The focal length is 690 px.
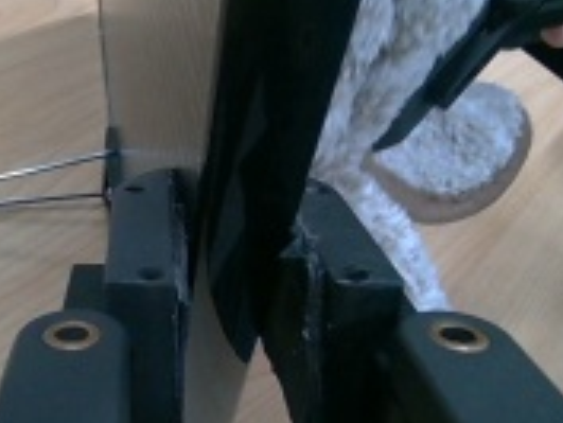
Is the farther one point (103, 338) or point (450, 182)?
point (450, 182)

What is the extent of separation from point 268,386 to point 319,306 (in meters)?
0.21

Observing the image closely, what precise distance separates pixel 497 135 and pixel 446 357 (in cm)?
13.8

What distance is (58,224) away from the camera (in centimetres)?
28.0

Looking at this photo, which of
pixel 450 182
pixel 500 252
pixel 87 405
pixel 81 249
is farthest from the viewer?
pixel 500 252

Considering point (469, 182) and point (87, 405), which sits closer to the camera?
point (87, 405)

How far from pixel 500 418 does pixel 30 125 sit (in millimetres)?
284

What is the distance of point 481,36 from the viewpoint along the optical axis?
0.17 m

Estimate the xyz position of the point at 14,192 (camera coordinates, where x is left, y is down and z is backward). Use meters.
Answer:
(0.113, -0.008, -0.279)

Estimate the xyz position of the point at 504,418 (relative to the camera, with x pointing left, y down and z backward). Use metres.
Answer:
(-0.019, 0.018, -0.066)

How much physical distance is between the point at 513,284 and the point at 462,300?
0.04m

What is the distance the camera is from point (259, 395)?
277mm

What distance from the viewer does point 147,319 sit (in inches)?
3.08

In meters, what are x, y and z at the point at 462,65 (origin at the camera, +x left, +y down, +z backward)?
(-0.041, -0.034, -0.172)

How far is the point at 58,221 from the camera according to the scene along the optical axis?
28.2 cm

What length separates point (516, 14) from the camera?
166 millimetres

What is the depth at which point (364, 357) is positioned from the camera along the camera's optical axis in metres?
0.08

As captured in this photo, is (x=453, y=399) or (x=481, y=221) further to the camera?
(x=481, y=221)

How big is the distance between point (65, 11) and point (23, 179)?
13.5cm

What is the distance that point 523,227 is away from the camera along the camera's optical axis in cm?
45.1

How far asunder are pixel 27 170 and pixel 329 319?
0.24 meters

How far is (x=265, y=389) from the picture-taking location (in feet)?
0.92

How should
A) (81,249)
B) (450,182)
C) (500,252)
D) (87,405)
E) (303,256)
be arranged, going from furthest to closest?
(500,252)
(81,249)
(450,182)
(303,256)
(87,405)
